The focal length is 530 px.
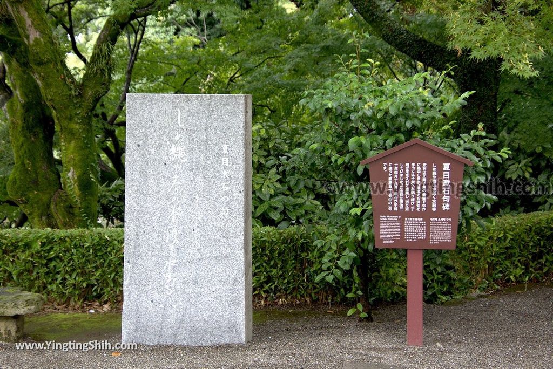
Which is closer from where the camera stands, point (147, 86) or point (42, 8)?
point (42, 8)

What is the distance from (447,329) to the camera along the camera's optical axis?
5301 millimetres

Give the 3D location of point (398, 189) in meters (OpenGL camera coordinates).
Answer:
(1.08, -0.05, -4.67)

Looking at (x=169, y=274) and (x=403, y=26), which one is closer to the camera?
(x=169, y=274)

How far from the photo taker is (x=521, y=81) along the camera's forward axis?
8.30m

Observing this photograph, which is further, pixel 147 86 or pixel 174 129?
pixel 147 86

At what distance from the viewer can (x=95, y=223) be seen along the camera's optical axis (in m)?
7.72

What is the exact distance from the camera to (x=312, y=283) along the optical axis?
623cm

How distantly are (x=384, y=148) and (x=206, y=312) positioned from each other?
2.30 metres

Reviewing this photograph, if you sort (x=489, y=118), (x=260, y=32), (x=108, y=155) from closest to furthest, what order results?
(x=489, y=118) → (x=260, y=32) → (x=108, y=155)

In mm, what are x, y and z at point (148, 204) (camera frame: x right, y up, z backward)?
(-1170, -180, -4797)

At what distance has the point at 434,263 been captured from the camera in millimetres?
6344

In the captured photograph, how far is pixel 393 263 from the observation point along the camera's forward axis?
6203 millimetres

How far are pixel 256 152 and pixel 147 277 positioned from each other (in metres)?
2.91

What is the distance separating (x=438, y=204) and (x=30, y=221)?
6197 mm

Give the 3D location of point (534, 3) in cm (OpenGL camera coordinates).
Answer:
(322, 226, -656)

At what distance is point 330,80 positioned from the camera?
16.9ft

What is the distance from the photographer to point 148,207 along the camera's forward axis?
480 cm

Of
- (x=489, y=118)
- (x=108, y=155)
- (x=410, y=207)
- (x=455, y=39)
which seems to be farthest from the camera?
(x=108, y=155)

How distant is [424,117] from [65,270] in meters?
4.43

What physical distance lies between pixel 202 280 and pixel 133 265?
2.13 feet

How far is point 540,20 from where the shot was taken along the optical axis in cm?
654

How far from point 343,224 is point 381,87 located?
1.43 meters
